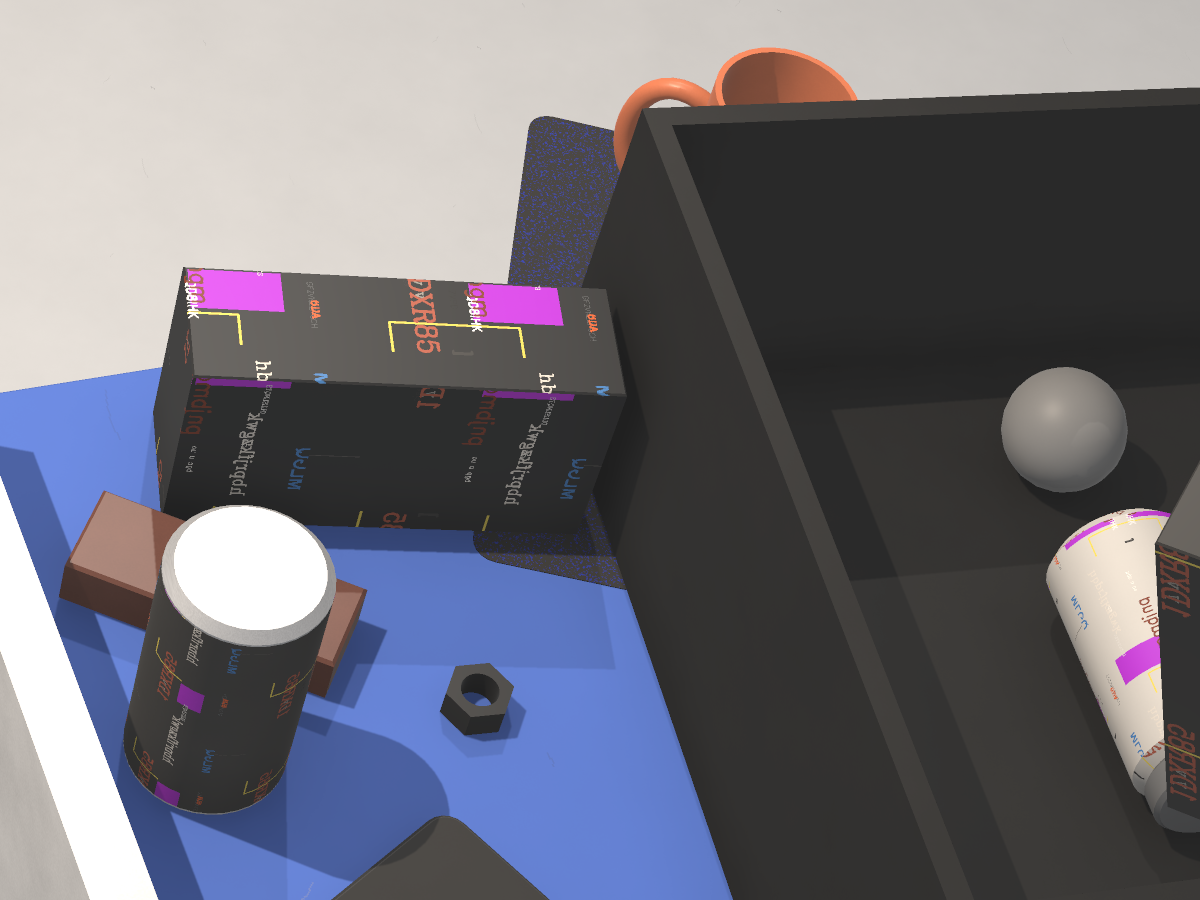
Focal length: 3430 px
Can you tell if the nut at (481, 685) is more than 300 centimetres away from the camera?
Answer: No
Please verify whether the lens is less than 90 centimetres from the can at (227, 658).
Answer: No
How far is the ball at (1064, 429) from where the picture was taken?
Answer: 153 centimetres
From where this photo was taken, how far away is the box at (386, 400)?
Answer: 140 centimetres
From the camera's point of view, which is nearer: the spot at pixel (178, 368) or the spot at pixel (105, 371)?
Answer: The spot at pixel (178, 368)
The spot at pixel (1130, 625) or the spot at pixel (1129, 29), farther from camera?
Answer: The spot at pixel (1129, 29)
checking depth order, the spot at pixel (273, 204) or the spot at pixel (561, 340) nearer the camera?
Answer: The spot at pixel (561, 340)
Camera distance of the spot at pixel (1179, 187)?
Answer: 155 centimetres
